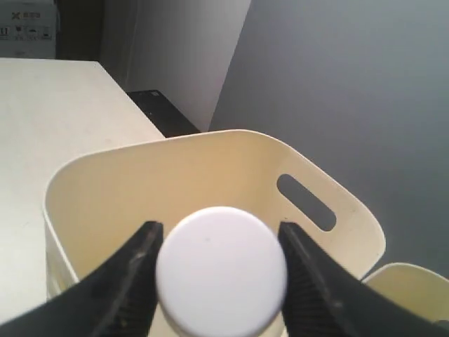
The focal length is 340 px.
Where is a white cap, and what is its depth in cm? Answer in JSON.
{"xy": [222, 267], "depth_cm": 8.6}
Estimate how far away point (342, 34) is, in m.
0.67
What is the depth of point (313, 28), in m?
0.72
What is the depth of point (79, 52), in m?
1.71
